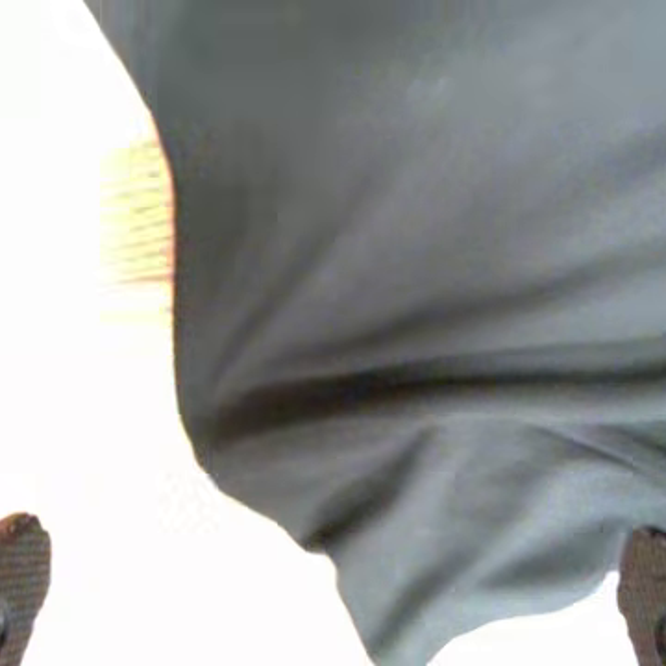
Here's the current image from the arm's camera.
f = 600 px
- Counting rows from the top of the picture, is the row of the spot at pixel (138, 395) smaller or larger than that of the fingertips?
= smaller
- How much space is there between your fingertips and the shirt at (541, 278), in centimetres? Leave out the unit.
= 13.4
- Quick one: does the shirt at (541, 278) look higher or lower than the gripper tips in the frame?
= higher
